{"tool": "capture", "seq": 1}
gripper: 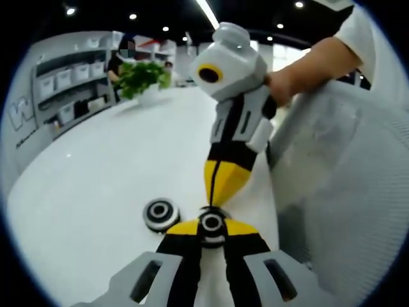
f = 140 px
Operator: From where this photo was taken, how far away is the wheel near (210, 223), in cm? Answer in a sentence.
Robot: The camera is 12.0 cm from the wheel near (210, 223).
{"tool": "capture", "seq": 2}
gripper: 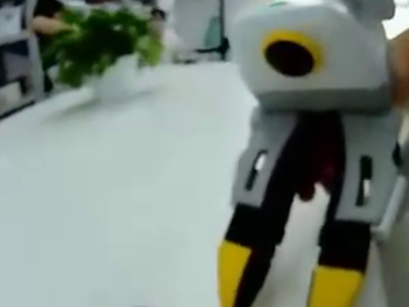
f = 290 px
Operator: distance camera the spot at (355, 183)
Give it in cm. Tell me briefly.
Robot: Roughly 12.1 cm from the viewpoint.
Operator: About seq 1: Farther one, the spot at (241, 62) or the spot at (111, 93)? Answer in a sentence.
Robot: The farther one is the spot at (111, 93).
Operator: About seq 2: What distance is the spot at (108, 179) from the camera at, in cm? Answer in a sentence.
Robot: The camera is 33.7 cm from the spot at (108, 179).
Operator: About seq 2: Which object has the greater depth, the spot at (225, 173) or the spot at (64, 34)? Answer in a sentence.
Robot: My answer is the spot at (64, 34).
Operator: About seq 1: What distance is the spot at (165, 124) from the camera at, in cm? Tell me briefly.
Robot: 41.2 cm, roughly.
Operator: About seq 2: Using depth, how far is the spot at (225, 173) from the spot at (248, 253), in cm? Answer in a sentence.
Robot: It comes to 18.2 cm.
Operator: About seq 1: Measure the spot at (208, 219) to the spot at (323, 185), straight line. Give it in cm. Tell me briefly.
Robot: Just about 16.3 cm.
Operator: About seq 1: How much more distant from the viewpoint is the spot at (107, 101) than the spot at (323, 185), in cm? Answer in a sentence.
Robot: It's 178.5 cm deeper.
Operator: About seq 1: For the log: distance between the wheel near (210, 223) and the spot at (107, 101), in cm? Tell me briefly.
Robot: Estimated: 289.4 cm.
